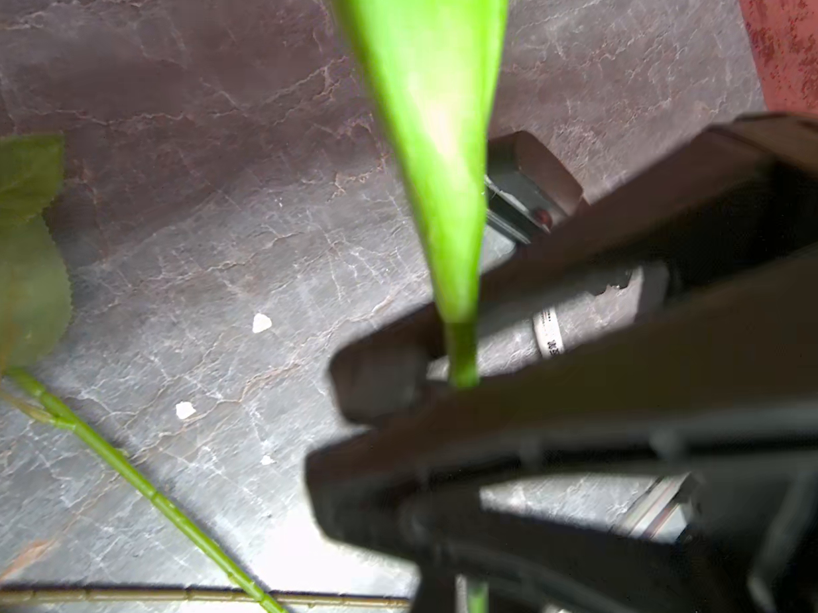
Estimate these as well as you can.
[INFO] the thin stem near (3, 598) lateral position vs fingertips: left 17.8 cm
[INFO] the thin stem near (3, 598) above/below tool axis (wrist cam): down 8.5 cm
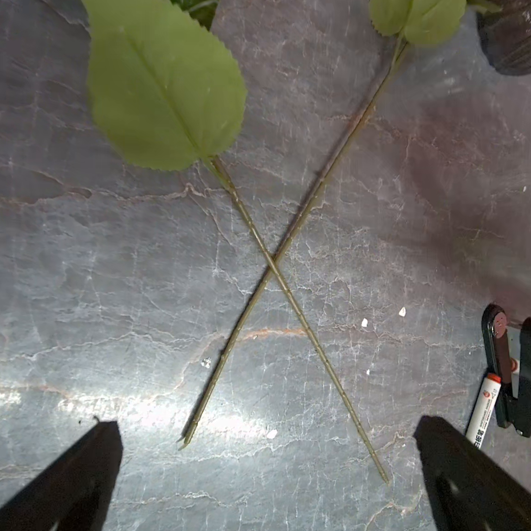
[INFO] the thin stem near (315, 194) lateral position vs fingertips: right 3.5 cm
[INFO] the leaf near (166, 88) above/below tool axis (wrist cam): up 8.8 cm
